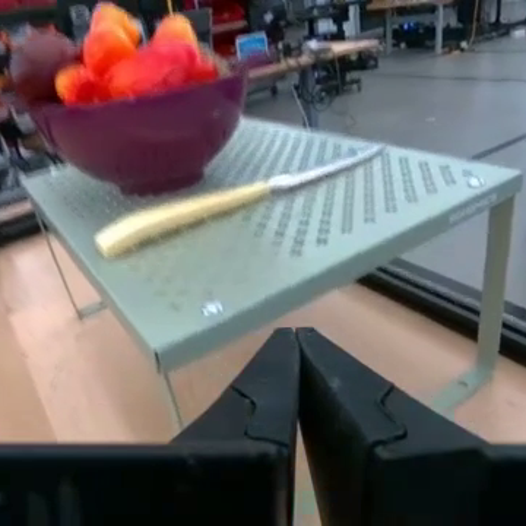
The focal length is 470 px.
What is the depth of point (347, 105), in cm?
471.6
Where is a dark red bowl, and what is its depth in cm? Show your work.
Location: (145, 140)
Opposite edges: (60, 156), (235, 126)
Size in pixels = √((235 − 60)² + (156 − 126)²) = 178 px
Actual size ≈ 11.2 cm
Distance from the camera = focal length × actual size ÷ size in pixels = 470 × 11.2 ÷ 178 = 29.6 cm
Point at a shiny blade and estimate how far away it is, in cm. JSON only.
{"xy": [284, 181], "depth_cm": 30.1}
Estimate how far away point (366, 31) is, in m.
5.79
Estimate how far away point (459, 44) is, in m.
6.10
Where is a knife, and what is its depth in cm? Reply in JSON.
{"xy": [145, 225], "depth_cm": 25.3}
